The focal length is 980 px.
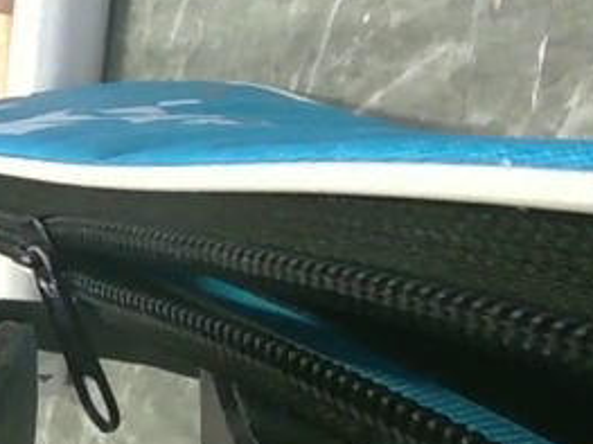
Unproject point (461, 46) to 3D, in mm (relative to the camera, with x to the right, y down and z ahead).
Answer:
(64, -70, 404)

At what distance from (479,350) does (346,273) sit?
0.054 feet

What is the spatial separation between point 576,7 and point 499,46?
0.035m

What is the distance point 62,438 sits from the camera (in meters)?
0.676

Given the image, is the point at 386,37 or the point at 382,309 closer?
the point at 382,309

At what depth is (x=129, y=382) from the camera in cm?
60.2

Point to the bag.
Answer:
[533,147]

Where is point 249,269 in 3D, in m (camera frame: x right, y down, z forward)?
(-0.006, 0.006, 0.115)

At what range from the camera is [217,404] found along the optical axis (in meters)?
0.107

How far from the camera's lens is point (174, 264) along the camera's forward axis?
0.416 feet

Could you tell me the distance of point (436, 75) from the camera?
413 mm

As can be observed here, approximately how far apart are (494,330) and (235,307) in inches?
1.45

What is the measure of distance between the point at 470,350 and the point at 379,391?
11 millimetres

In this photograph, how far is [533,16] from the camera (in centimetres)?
37.6

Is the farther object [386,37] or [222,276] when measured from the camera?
[386,37]

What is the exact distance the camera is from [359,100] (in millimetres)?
450

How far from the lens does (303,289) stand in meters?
0.110
